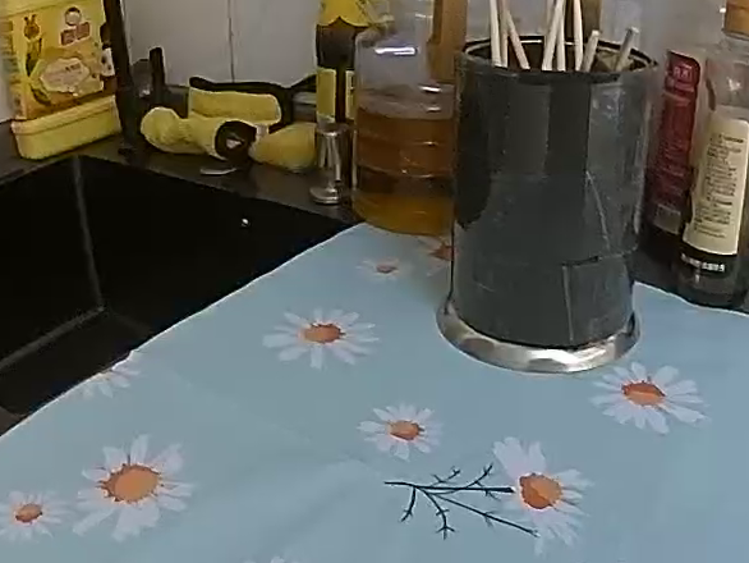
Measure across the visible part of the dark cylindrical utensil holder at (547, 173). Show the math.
Real span ≈ 9.7 cm
Edge pixels: (457, 201), (639, 215)
Span in pixels = √((639 - 457)² + (215 - 201)²) = 183 px
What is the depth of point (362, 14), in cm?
59.8
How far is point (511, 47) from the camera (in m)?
0.432
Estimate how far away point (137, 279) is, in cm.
78.8
